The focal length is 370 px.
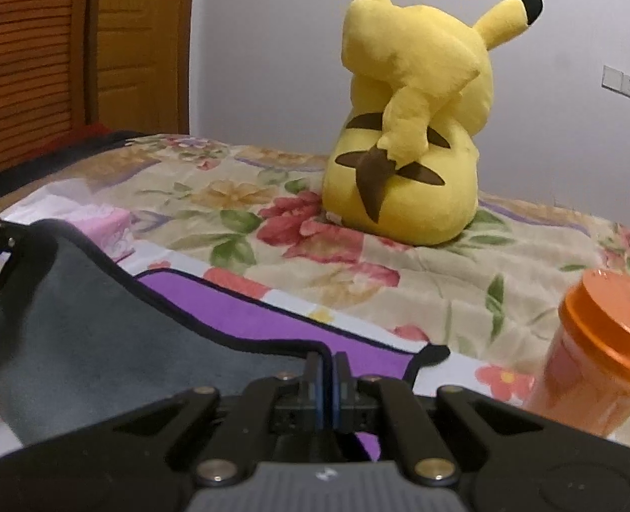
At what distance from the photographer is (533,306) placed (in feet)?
1.290

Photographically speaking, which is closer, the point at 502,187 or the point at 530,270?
the point at 530,270

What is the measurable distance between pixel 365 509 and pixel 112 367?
17.3 cm

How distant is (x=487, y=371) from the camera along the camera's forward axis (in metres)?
0.282

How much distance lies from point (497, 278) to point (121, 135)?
929mm

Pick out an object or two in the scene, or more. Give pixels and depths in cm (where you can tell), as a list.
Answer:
- wooden headboard (5,55)
- towel (90,336): 17.8 cm
- orange lidded bottle (612,361): 12.4 cm

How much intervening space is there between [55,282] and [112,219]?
202 mm

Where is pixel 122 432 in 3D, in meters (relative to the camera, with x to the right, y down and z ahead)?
(-0.041, 0.037, 0.065)

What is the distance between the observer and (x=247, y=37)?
4.996 ft

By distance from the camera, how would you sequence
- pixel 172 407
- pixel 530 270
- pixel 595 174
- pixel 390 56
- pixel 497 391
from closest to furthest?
pixel 172 407 < pixel 497 391 < pixel 390 56 < pixel 530 270 < pixel 595 174

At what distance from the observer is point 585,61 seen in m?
0.978

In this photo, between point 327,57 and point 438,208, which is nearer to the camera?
point 438,208

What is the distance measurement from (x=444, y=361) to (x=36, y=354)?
298 mm

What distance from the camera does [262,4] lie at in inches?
55.81

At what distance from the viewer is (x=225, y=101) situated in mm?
1725

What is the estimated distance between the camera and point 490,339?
341 millimetres

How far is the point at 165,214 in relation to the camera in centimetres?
56.9

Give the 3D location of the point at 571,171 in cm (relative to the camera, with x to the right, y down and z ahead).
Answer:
(100.2, -34.8, 118.3)
